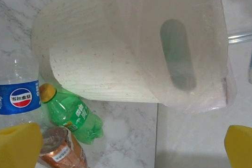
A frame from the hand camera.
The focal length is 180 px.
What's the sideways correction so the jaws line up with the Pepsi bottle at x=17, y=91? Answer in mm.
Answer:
The TCP must translate sideways to align with the Pepsi bottle at x=17, y=91, by 156 millimeters left.
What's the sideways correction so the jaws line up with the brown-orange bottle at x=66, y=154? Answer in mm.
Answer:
The TCP must translate sideways to align with the brown-orange bottle at x=66, y=154, by 108 millimeters left.
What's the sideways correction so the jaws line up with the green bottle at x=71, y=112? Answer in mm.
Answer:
The TCP must translate sideways to align with the green bottle at x=71, y=112, by 111 millimeters left.
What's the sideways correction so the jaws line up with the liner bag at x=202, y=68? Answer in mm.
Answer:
The TCP must translate sideways to align with the liner bag at x=202, y=68, by 69 millimeters right.
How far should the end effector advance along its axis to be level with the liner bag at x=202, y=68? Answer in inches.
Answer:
The liner bag at x=202, y=68 lies ahead of the gripper tips, along the gripper axis, by 3.9 inches.
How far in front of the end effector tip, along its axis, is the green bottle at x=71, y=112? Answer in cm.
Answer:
The along-axis distance from the fingertips to the green bottle at x=71, y=112 works out to 18.1 centimeters.
